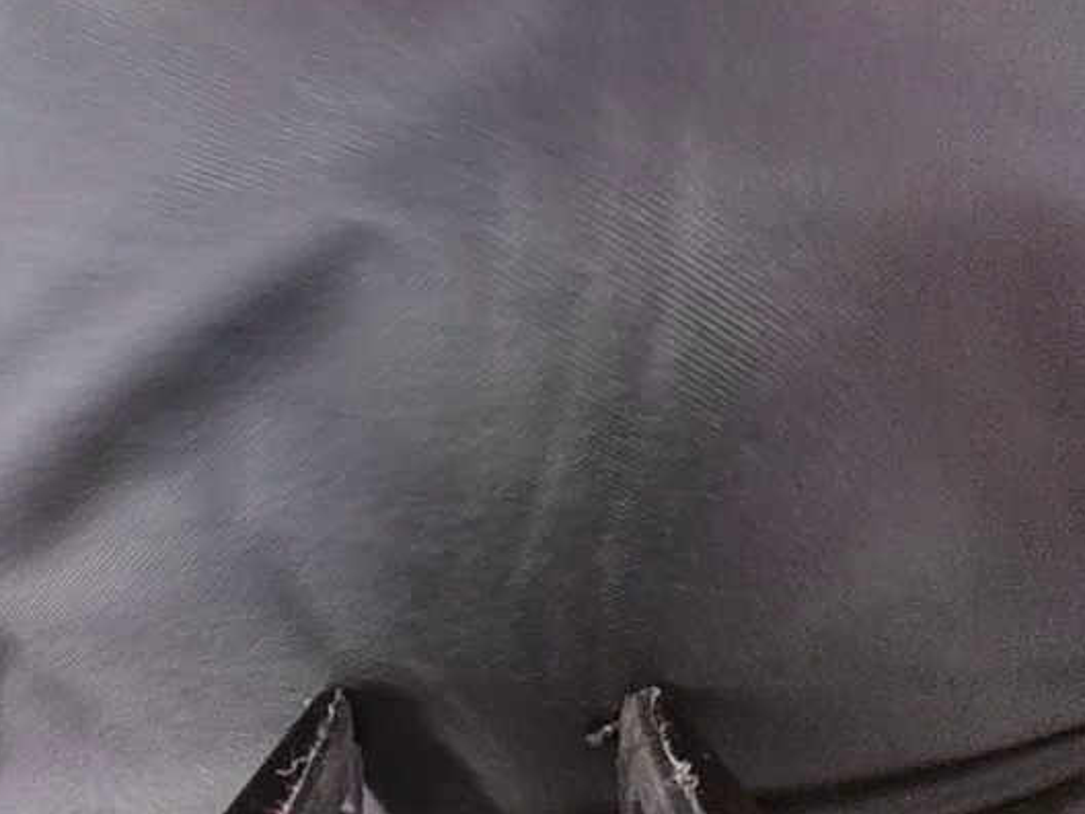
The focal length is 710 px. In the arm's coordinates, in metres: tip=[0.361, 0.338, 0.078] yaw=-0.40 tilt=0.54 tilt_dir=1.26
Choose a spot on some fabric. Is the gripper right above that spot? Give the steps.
Fabric: at (681, 356)
Where the gripper would land: (493, 729)
Error right in the picture ≈ 0.026 m
Error up in the picture ≈ 0.053 m
Picture right, in the arm's axes = (cos(yaw), sin(yaw)) = (cos(-0.40), sin(-0.40)) = (0.921, -0.389)
Picture up, in the arm's axes = (-sin(yaw), cos(yaw)) = (0.389, 0.921)
Move = error right * picture right + error up * picture up = 0.026 * (0.921, -0.389) + 0.053 * (0.389, 0.921) = (0.045, 0.039) m
New position = tip + move = (0.361, 0.338) + (0.045, 0.039) = (0.406, 0.377) m
Distance to move = sqrt(0.045^2 + 0.039^2) = 0.060 m
Lined up (within 0.02 m)? 0.060 >= 0.02, so no
